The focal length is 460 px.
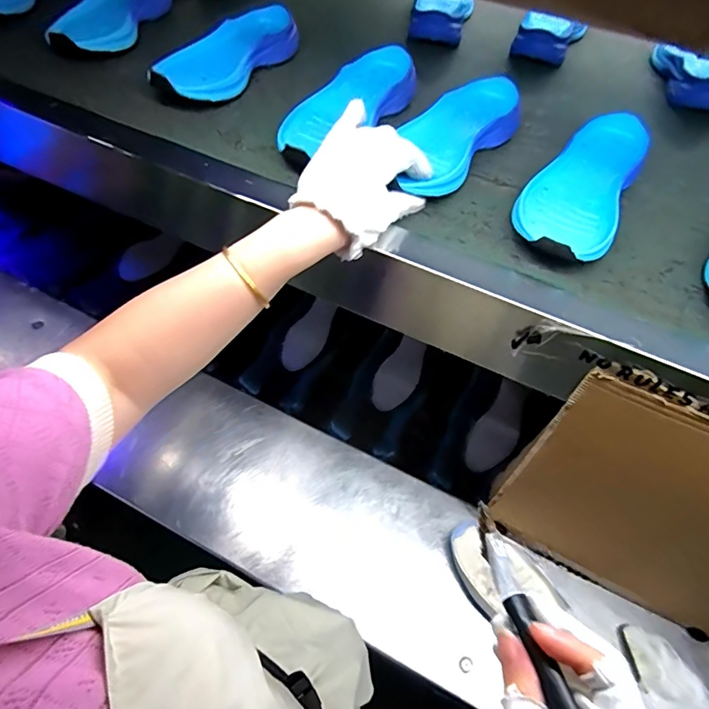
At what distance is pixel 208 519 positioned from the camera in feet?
2.27

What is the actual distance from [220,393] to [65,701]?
0.62m

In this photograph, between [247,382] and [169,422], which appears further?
[247,382]

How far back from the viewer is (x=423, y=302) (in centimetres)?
77.7

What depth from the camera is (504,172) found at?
514 millimetres

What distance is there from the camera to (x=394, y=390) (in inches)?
34.13

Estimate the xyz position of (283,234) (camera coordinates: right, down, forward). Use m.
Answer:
(-0.059, -0.100, 0.387)

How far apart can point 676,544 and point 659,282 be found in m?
0.37

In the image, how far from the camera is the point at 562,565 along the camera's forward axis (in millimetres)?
677

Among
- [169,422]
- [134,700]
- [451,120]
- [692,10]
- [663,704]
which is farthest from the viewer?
[169,422]

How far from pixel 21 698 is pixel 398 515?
57.5 centimetres

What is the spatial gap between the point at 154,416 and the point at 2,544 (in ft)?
1.91

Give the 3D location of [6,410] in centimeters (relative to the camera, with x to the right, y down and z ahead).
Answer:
(-19.5, 3.1, 26.0)

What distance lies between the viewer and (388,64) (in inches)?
22.02

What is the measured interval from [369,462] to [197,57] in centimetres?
62.4

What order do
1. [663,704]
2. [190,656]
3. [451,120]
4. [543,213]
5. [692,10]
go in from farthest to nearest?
[663,704] → [451,120] → [543,213] → [190,656] → [692,10]

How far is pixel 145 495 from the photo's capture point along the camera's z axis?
709 mm

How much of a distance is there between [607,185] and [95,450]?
52.1 centimetres

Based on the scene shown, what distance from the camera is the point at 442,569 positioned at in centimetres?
67.1

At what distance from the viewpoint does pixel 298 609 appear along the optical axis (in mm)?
453

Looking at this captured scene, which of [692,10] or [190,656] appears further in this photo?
[190,656]

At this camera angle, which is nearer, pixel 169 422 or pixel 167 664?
pixel 167 664

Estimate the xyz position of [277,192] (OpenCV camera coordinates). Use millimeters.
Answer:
(-79, -165, 473)
